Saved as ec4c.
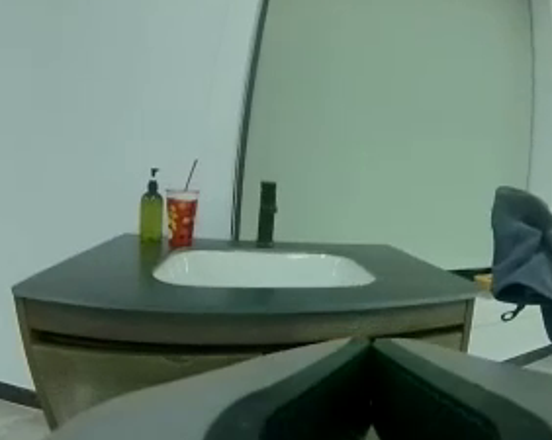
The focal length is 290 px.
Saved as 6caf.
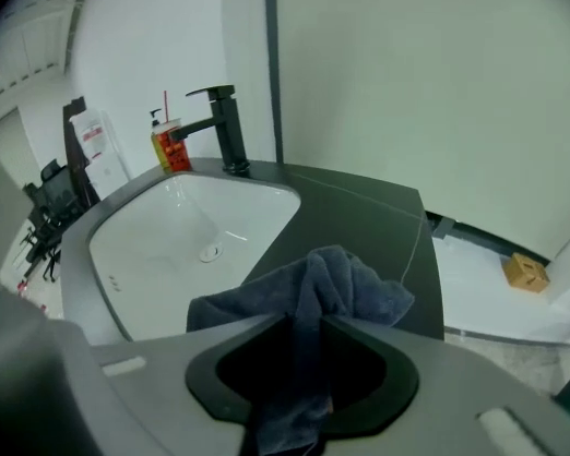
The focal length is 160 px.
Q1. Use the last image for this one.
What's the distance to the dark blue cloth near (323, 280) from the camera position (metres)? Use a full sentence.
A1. The camera is separated from the dark blue cloth near (323, 280) by 0.099 m.

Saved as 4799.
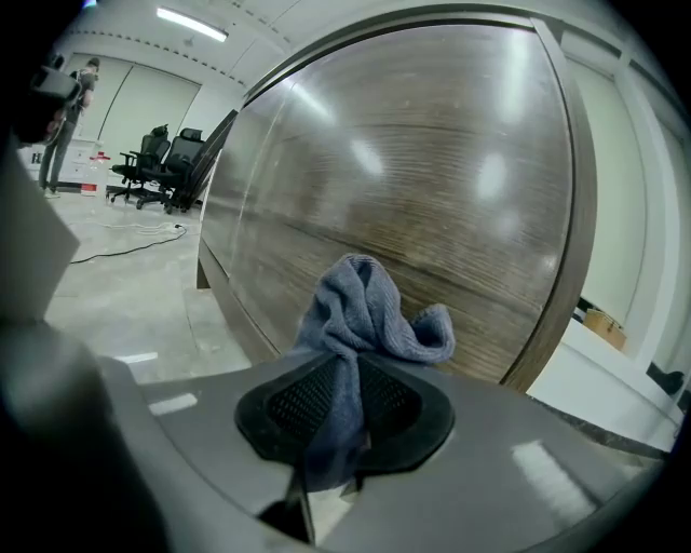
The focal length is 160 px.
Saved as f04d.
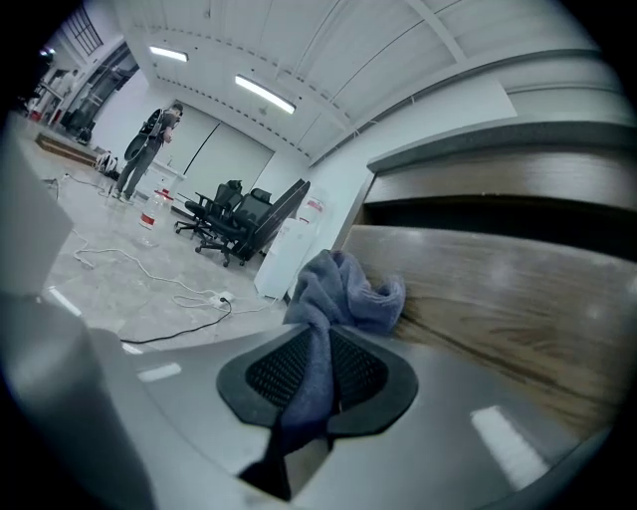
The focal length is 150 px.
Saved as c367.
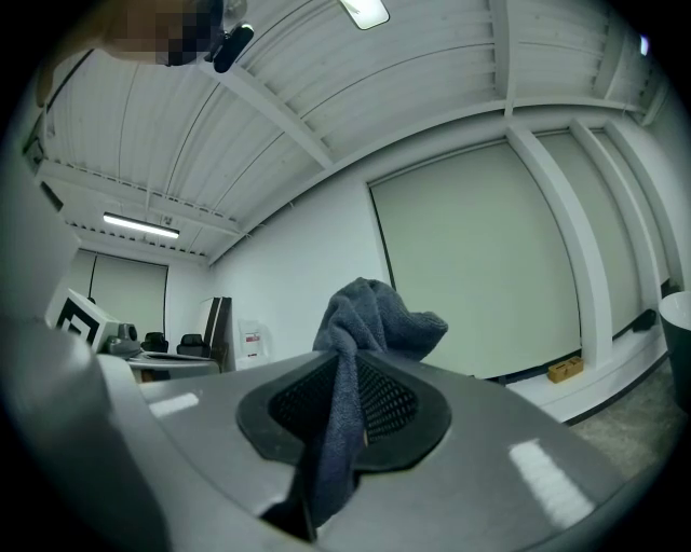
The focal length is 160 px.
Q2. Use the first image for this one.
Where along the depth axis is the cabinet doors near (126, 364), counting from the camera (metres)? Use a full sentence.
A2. The distance between the lens and the cabinet doors near (126, 364) is 0.415 m.

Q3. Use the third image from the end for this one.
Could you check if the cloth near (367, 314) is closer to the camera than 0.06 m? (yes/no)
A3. No

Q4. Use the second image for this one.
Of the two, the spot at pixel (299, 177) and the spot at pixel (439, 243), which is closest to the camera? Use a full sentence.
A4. Of the spot at pixel (299, 177) and the spot at pixel (439, 243), nearest the camera position is the spot at pixel (299, 177).

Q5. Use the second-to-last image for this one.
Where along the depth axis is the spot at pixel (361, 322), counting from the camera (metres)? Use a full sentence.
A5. The spot at pixel (361, 322) is at a depth of 0.098 m.

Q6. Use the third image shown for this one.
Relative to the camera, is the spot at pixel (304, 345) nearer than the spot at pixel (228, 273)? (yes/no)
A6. Yes

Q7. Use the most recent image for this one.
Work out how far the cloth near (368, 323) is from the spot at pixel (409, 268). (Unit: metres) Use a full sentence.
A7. Taking depth into account, the cloth near (368, 323) and the spot at pixel (409, 268) are 1.283 m apart.

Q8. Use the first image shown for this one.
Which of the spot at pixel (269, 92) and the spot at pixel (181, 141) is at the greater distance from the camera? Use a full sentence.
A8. Between the spot at pixel (269, 92) and the spot at pixel (181, 141), the one lying at greater depth is the spot at pixel (269, 92).

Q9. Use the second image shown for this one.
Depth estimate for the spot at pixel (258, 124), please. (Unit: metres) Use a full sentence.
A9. In camera coordinates, the spot at pixel (258, 124) has a depth of 0.521 m.

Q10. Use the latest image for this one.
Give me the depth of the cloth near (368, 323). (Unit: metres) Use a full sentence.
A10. As far as I can tell, the cloth near (368, 323) is 0.109 m from the camera.

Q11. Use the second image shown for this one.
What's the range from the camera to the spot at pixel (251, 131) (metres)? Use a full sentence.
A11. The spot at pixel (251, 131) has a depth from the camera of 0.504 m.

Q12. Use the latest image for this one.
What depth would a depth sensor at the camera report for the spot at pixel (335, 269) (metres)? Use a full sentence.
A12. The distance from the camera to the spot at pixel (335, 269) is 1.422 m.

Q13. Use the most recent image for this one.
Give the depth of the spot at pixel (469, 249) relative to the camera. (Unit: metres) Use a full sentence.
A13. The camera sees the spot at pixel (469, 249) at a depth of 1.080 m.

